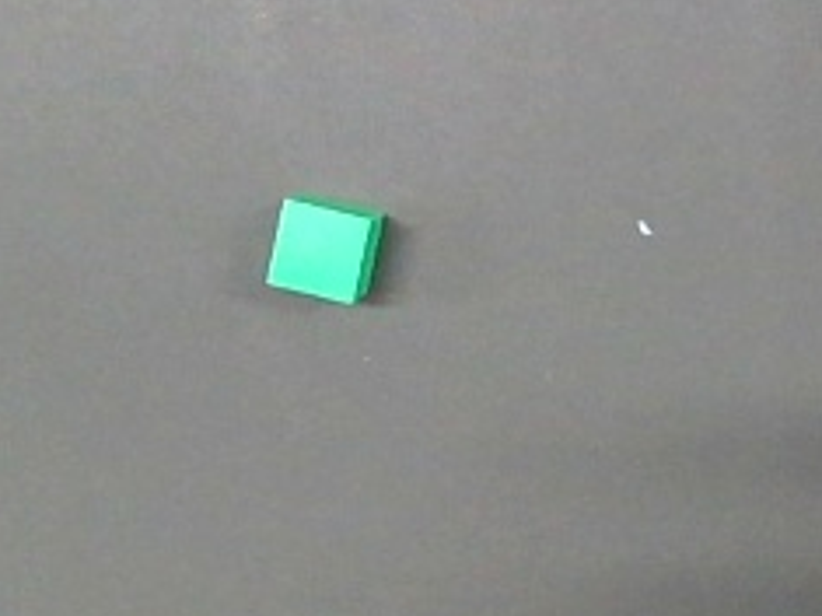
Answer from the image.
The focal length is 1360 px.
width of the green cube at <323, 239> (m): 0.04
